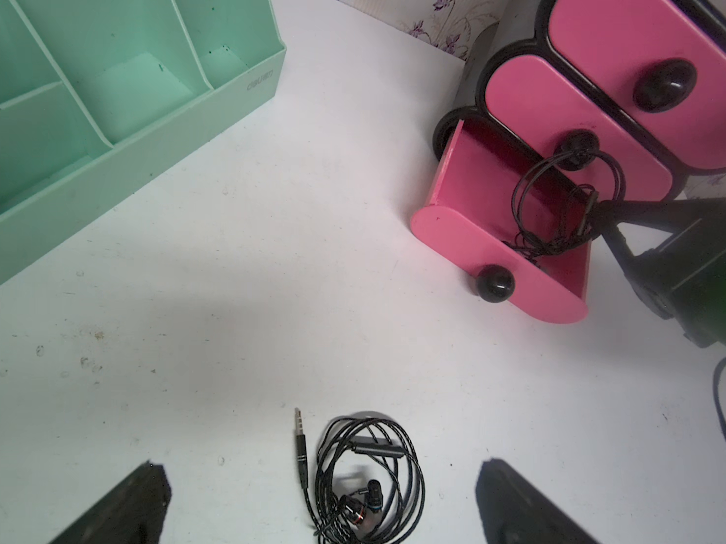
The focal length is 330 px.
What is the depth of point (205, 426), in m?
0.194
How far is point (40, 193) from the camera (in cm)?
16.3
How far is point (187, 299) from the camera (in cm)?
21.4
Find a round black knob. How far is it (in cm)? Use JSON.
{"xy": [665, 84], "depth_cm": 21.3}
